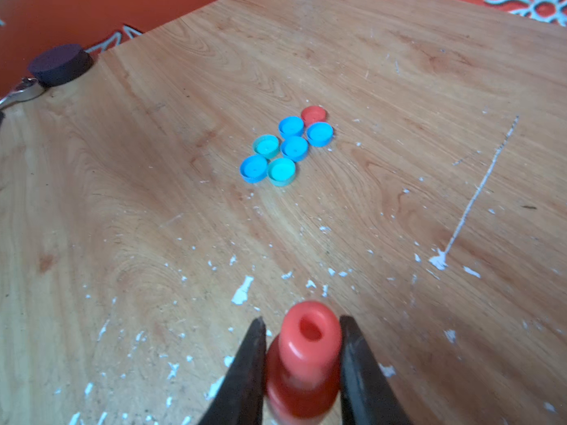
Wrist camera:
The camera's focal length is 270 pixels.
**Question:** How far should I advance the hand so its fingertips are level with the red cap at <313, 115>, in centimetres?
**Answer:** about 22.4 centimetres

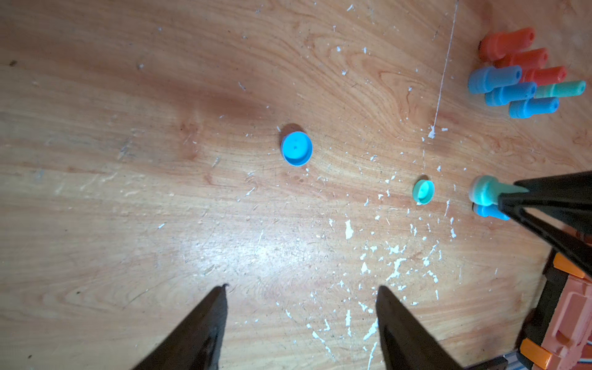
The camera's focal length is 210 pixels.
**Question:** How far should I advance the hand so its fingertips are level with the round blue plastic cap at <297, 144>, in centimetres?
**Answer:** about 10.6 centimetres

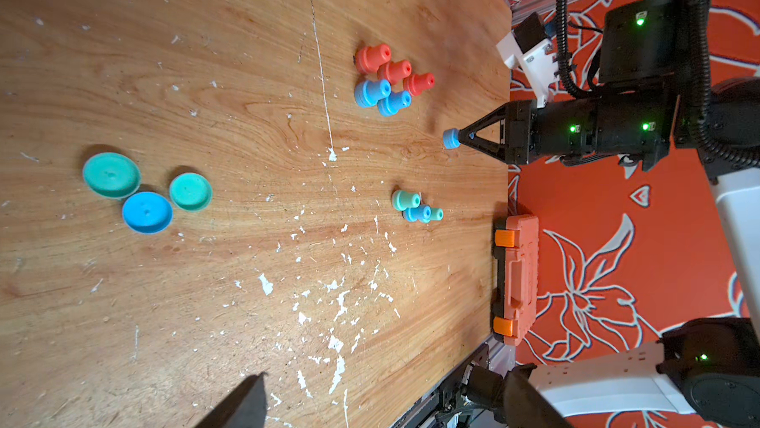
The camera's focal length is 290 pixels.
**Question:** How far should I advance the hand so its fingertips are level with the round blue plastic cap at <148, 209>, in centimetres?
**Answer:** about 11.5 centimetres

